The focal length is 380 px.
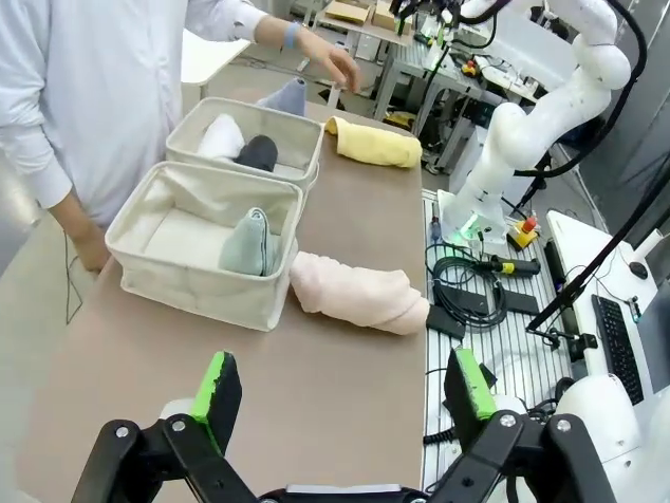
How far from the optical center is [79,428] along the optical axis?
420 millimetres

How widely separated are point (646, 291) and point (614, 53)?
0.953m

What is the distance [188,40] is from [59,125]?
1.015 m

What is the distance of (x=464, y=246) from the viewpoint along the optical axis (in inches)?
42.52

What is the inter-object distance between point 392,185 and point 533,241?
0.554m

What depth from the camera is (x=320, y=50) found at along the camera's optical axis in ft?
2.315

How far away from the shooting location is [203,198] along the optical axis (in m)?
0.675

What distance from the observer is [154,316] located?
570 mm

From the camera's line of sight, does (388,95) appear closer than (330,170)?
No

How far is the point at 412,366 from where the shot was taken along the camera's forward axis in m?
0.628

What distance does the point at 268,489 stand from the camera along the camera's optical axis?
0.447m

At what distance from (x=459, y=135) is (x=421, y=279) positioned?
210.4 cm

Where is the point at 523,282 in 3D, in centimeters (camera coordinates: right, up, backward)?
(56.3, -9.2, -104.6)

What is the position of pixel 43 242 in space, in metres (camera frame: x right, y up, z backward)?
(-1.491, 0.050, -1.559)

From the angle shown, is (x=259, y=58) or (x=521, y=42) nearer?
(x=521, y=42)

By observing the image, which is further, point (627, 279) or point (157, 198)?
point (627, 279)

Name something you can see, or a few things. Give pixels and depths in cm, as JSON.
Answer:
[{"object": "pink towel", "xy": [356, 297], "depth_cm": 59.7}, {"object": "white towel", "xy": [221, 138], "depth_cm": 77.4}, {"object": "light blue towel", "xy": [287, 98], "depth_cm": 86.6}, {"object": "yellow towel", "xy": [376, 144], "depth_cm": 95.5}, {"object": "dark grey towel", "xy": [256, 153], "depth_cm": 77.4}, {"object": "grey-teal towel", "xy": [248, 244], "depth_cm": 50.0}]

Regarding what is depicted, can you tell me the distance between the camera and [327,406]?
1.806 ft
